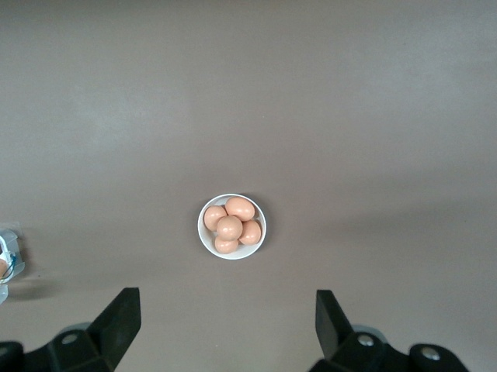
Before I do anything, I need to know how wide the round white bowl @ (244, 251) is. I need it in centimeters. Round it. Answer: About 12cm across.
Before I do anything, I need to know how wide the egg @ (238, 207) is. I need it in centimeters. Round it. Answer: About 3cm across.
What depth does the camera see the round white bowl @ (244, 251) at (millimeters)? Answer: The depth is 530mm.
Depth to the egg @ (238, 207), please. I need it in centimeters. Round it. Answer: The depth is 52cm.
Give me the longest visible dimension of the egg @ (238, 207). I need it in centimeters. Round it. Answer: Estimated 5cm.
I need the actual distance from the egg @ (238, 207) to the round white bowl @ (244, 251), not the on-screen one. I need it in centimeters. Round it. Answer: I'd say 8cm.
